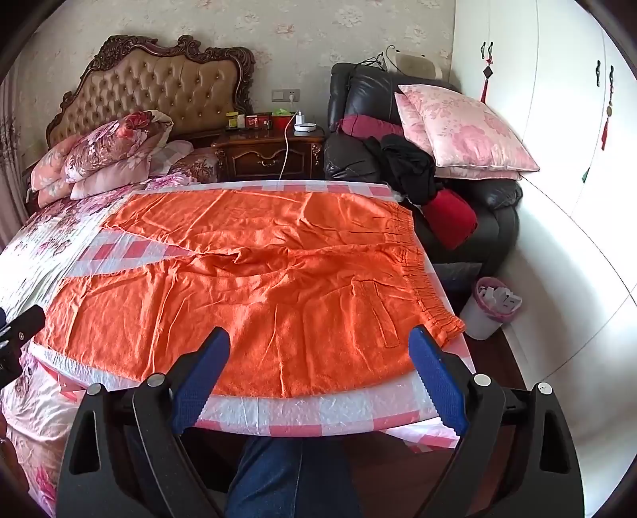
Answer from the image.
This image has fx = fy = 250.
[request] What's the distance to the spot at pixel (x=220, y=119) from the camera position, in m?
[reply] Estimated at 1.263 metres.
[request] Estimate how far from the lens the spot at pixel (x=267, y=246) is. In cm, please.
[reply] About 40.7 centimetres from the camera.
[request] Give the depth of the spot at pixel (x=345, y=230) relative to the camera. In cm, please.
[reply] The camera is 47.4 centimetres from the spot at pixel (x=345, y=230).
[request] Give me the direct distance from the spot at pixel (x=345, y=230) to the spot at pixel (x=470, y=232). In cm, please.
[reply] roughly 56.0 centimetres
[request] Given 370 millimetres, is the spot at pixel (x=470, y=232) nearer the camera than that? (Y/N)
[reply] N
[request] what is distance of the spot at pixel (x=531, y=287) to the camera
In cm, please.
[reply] I'd say 78.7 centimetres.
